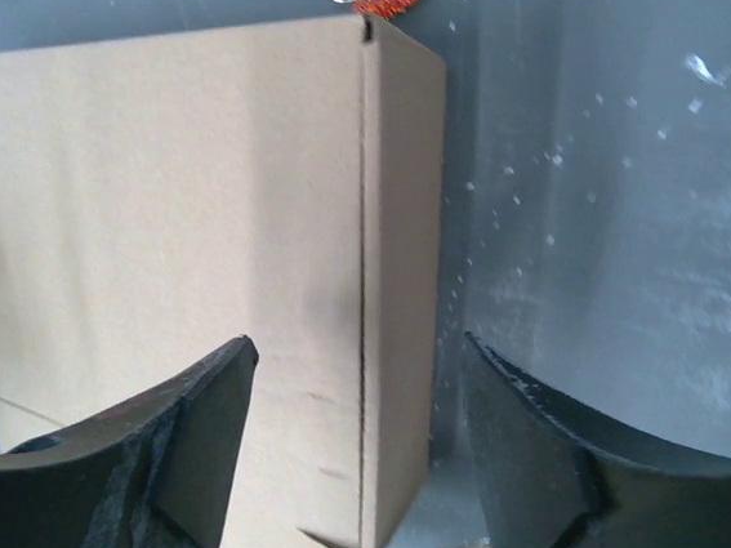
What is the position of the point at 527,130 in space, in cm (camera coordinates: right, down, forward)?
(5.9, -5.2, 18.2)

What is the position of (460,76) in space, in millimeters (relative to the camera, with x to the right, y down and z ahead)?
(35, -73, 188)

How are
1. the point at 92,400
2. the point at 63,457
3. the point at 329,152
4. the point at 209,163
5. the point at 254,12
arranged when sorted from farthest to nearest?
the point at 92,400 > the point at 254,12 > the point at 209,163 > the point at 329,152 > the point at 63,457

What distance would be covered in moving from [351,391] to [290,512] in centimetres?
6.4

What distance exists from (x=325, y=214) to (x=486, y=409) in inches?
2.98

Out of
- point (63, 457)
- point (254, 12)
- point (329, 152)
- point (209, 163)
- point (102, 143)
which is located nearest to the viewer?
point (63, 457)

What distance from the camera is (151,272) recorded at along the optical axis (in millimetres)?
201

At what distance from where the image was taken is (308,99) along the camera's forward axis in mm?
152

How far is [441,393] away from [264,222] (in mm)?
112

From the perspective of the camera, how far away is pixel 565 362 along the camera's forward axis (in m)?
0.195

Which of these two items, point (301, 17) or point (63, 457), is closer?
point (63, 457)

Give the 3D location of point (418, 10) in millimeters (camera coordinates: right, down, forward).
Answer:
(20, -99, 189)

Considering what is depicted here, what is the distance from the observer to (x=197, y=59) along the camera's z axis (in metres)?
0.167

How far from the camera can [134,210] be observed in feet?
0.646

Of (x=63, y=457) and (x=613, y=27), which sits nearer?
(x=63, y=457)

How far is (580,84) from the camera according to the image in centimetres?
17.0

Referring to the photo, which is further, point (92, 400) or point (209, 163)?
point (92, 400)

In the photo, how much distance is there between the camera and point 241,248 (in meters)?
0.176

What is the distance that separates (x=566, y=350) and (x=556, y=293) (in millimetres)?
23

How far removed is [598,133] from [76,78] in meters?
0.195

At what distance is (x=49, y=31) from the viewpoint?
0.930 feet

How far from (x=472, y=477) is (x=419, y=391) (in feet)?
0.176

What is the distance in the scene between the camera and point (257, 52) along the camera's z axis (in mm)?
156
